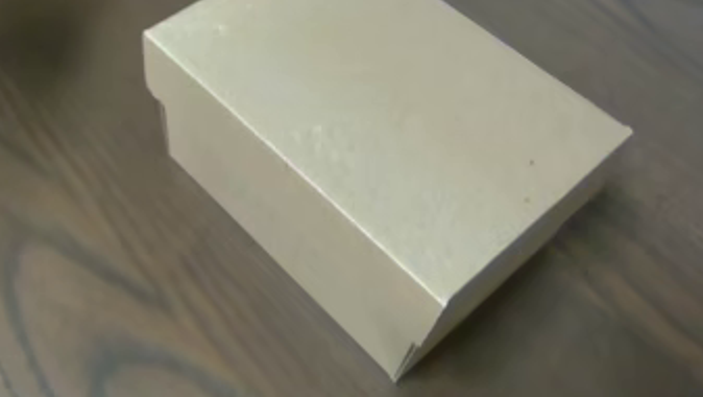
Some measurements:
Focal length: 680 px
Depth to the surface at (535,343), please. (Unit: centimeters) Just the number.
37.4
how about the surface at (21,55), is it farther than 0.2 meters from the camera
yep
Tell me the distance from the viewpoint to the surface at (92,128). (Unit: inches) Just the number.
16.4
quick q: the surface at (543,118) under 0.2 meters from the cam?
nope
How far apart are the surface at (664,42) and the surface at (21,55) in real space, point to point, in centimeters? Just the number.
45.2
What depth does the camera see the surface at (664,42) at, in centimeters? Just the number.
52.0
